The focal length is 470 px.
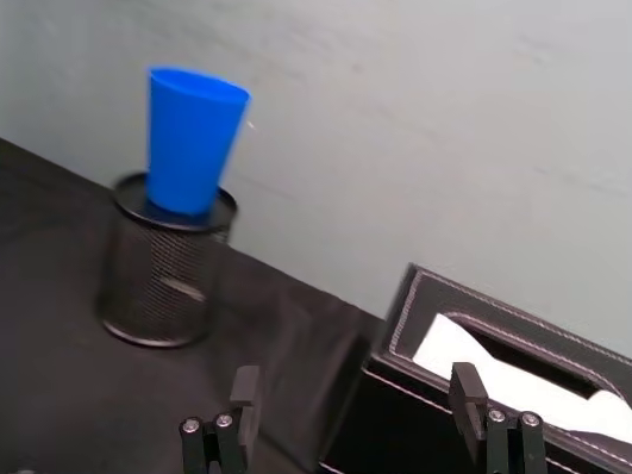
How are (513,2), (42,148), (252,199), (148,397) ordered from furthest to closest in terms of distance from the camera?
1. (42,148)
2. (252,199)
3. (513,2)
4. (148,397)

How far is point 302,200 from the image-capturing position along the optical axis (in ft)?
2.523

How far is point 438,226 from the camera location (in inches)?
28.01

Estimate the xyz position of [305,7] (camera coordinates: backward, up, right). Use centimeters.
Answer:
(-66.2, 32.9, -1.5)

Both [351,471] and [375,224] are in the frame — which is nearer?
[351,471]

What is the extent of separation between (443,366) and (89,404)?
20.0cm

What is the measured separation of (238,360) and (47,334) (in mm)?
127

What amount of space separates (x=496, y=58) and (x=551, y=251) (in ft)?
0.930

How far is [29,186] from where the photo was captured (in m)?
0.461

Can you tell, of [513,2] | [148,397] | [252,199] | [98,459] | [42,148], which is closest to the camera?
[98,459]

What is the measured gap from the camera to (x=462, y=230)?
0.702 meters

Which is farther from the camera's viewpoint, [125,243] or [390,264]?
[390,264]

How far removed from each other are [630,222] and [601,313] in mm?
145

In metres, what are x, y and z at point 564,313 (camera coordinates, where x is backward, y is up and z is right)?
(-0.698, -0.115, 0.373)

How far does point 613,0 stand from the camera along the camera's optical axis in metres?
0.546

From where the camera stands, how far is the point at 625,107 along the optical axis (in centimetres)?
58.0

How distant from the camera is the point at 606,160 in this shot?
607mm

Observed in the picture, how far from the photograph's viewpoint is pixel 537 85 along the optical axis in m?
0.602

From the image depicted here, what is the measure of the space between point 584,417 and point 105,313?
0.301 metres

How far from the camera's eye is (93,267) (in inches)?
14.99

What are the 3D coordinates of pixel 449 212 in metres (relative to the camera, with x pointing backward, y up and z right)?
(-0.699, 0.037, 0.200)

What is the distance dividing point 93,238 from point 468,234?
0.512 meters

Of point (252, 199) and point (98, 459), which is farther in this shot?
point (252, 199)
